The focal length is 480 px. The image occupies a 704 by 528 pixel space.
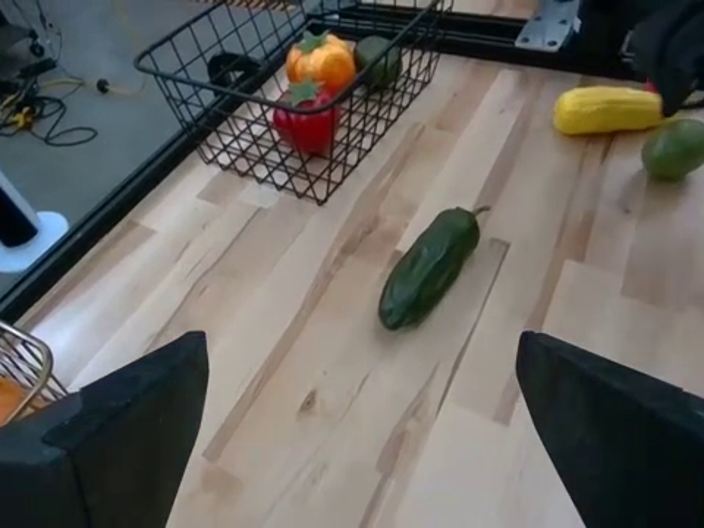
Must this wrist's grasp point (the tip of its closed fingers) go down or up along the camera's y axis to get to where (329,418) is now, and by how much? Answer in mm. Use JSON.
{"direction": "down", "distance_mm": 88}

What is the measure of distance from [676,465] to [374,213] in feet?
1.285

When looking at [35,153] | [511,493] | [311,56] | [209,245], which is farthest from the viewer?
[35,153]

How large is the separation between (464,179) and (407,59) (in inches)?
8.98

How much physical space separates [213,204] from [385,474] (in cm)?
31.0

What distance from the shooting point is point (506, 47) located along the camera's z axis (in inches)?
22.81

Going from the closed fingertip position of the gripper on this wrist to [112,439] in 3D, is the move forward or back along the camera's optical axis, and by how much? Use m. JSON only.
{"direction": "back", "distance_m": 0.045}

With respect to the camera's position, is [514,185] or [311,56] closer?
[514,185]

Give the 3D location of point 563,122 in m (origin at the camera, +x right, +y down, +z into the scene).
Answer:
(0.209, -0.140, 0.483)

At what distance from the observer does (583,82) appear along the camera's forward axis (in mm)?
548

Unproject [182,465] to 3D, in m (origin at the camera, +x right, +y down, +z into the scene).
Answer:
(-0.033, 0.039, 0.090)

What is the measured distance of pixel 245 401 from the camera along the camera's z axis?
0.342m

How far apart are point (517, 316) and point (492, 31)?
42.0cm

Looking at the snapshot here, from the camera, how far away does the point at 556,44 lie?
56.1 centimetres

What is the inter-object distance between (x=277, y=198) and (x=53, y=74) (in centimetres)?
289.6

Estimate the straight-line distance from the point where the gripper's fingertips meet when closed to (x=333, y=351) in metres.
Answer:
0.257

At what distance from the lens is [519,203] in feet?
1.451

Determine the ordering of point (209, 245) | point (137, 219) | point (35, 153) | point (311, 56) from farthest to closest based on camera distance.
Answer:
point (35, 153) > point (311, 56) > point (137, 219) > point (209, 245)

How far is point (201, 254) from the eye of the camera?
438 millimetres

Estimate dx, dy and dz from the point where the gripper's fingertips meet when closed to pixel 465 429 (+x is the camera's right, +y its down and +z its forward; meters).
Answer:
(0.072, 0.089, 0.208)

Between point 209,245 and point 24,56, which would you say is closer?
point 209,245

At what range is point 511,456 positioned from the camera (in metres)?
0.305

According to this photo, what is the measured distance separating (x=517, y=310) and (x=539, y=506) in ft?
0.457

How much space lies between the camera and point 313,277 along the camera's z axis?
1.340ft

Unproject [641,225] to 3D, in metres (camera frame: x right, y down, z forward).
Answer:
(0.243, -0.033, 0.414)

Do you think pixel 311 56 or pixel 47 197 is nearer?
pixel 311 56

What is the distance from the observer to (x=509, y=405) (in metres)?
0.326
